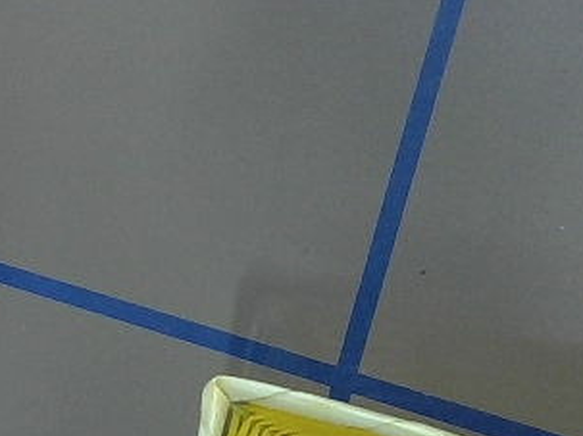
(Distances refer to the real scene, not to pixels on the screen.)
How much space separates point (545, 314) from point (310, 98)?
0.469 ft

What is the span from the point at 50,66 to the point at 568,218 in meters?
0.255

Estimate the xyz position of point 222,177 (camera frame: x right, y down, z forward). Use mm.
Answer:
(-33, -19, 420)

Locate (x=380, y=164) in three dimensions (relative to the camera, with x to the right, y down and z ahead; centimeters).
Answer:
(4.0, -2.4, 40.3)

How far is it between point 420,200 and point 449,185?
0.014 meters

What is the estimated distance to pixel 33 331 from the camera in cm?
44.2

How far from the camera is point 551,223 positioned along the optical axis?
38.6cm

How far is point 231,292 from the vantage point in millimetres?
419

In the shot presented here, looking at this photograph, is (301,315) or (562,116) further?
(301,315)

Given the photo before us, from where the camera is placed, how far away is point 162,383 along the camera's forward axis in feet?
1.399

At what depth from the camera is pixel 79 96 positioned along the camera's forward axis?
0.436 m

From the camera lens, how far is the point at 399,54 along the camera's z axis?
401mm

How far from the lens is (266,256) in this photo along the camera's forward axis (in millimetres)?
415

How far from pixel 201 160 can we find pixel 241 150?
0.067ft

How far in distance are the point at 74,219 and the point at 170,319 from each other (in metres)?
0.069

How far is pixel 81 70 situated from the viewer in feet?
1.430

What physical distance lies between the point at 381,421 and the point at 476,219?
10.8cm

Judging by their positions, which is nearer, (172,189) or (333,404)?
(333,404)

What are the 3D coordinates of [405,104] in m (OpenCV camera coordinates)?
(0.051, -0.051, 0.401)

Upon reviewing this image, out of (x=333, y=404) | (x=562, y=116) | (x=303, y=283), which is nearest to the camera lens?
(x=333, y=404)

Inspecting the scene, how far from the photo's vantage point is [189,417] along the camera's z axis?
423 mm

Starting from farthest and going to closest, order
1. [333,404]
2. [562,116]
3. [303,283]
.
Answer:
[303,283]
[562,116]
[333,404]
